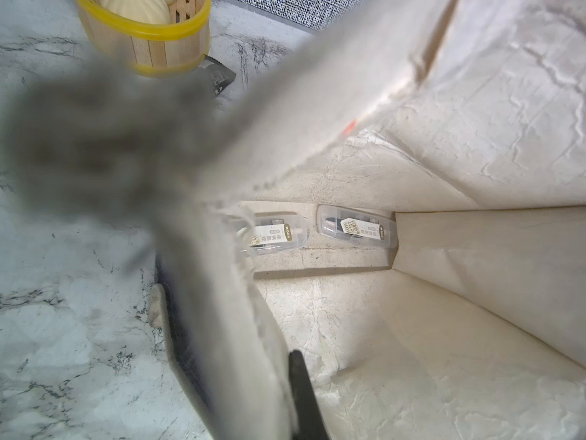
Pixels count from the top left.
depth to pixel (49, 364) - 21 cm
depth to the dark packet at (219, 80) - 34 cm
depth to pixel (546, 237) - 20 cm
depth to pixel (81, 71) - 29 cm
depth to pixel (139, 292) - 25 cm
